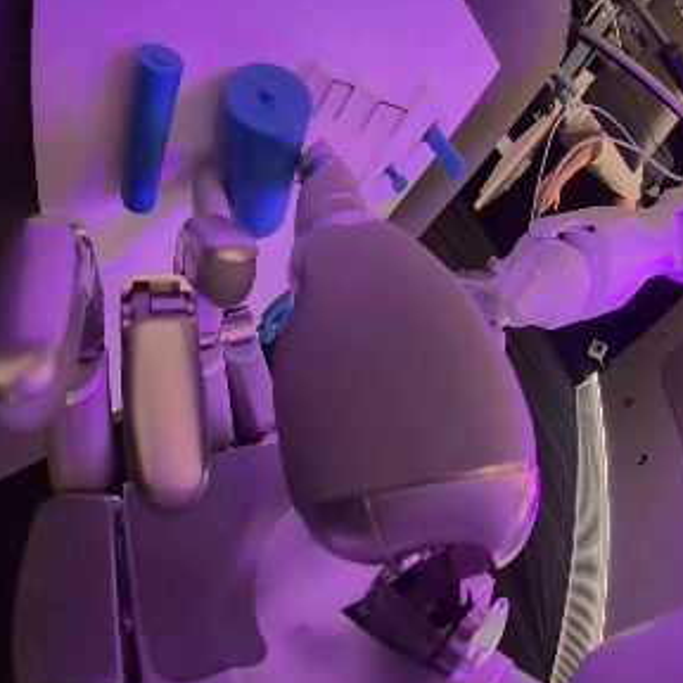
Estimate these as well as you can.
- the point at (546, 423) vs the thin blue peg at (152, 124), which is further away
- the point at (546, 423)
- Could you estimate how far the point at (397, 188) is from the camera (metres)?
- 0.251 metres
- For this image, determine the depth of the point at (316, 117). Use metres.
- 0.127 metres
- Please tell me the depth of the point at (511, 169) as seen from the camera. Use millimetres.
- 1461 millimetres
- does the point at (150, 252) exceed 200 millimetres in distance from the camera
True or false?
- false
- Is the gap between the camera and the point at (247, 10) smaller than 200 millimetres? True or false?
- true
